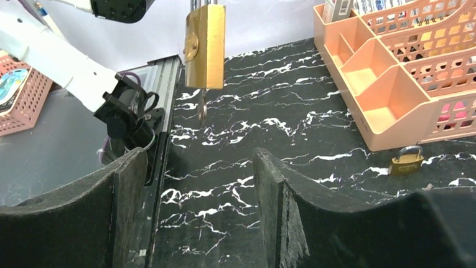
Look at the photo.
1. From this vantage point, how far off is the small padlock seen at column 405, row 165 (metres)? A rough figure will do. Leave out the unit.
0.35
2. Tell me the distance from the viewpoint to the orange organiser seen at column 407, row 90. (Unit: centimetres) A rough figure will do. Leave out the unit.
38
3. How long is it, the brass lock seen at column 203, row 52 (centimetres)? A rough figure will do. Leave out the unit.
4
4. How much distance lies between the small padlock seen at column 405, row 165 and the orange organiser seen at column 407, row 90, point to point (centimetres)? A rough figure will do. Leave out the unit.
11
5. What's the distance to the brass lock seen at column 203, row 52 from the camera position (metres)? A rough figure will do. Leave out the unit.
0.13
